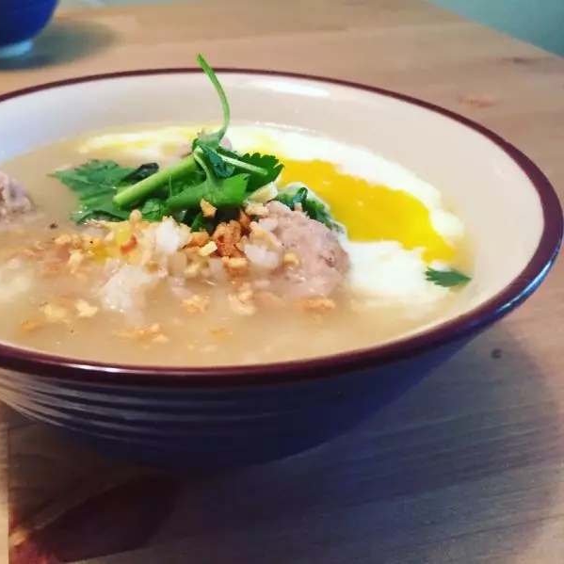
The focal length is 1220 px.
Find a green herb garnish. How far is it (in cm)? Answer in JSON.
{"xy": [179, 182], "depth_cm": 30.5}
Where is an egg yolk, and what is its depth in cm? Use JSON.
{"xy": [370, 209], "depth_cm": 32.2}
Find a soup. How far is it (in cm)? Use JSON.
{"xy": [199, 246], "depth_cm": 29.1}
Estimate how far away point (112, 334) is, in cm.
27.2
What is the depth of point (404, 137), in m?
0.33
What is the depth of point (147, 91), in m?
0.36
